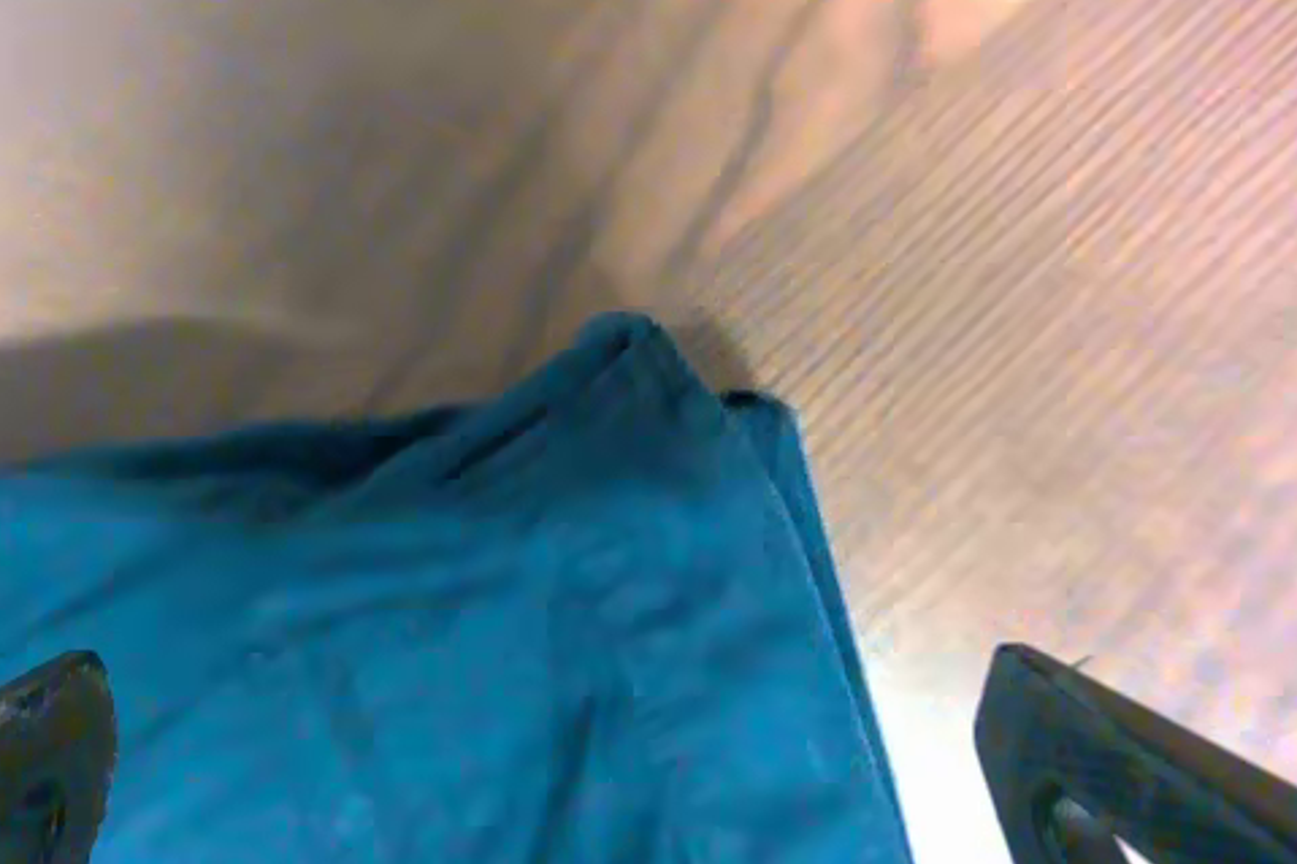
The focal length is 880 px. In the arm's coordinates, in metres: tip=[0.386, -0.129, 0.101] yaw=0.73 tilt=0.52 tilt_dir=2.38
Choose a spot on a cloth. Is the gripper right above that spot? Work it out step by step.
Cloth: at (491, 624)
Where the gripper would land: (560, 596)
Offset right in the picture ~ -0.016 m
Offset up in the picture ~ -0.007 m
Picture right, in the arm's axes = (cos(yaw), sin(yaw)) = (cos(0.73), sin(0.73)) = (0.745, 0.667)
Picture up, in the arm's axes = (-sin(yaw), cos(yaw)) = (-0.667, 0.745)
Move = offset right * picture right + offset up * picture up = -0.016 * (0.745, 0.667) + (-0.007) * (-0.667, 0.745) = (-0.007, -0.016) m
Target = tip + move = (0.386, -0.129) + (-0.007, -0.016) = (0.379, -0.145) m
Distance to move = sqrt((-0.007)**2 + (-0.016)**2) = 0.017 m
Lined up (within 0.02 m)? 0.017 < 0.02, so yes
